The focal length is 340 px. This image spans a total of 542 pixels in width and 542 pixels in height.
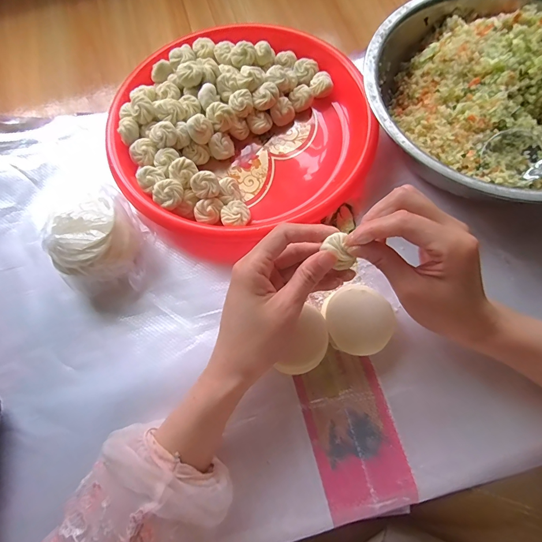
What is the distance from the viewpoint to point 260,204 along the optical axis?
0.379 m

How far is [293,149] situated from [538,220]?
27.5 cm

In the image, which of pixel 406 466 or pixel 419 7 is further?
pixel 419 7

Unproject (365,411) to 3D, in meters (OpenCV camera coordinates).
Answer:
(0.084, 0.125, 0.305)

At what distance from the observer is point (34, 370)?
0.330 metres

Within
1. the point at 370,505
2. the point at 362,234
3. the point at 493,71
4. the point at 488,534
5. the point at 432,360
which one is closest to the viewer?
the point at 362,234

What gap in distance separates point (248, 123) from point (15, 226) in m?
0.291

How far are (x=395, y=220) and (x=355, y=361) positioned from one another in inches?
5.70

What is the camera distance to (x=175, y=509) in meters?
0.216

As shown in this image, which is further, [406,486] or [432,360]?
[432,360]

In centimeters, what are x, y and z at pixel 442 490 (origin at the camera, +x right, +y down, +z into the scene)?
(14.4, 18.4, 28.9)

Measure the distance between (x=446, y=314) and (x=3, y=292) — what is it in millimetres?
424

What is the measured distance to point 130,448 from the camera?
23.7cm

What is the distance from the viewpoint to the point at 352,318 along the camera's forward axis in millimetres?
312

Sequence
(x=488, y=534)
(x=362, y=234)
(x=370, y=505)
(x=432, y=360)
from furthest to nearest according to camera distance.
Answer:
(x=488, y=534) → (x=432, y=360) → (x=370, y=505) → (x=362, y=234)

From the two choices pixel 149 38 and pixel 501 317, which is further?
pixel 149 38

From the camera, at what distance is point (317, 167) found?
1.282ft

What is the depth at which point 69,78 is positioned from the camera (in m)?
0.466

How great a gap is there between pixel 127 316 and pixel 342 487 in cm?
25.0

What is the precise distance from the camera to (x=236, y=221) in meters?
0.352

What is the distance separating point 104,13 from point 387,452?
2.245 ft

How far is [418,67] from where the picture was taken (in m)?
0.393

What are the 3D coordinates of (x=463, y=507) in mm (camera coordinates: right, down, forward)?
(235, 289, 421)
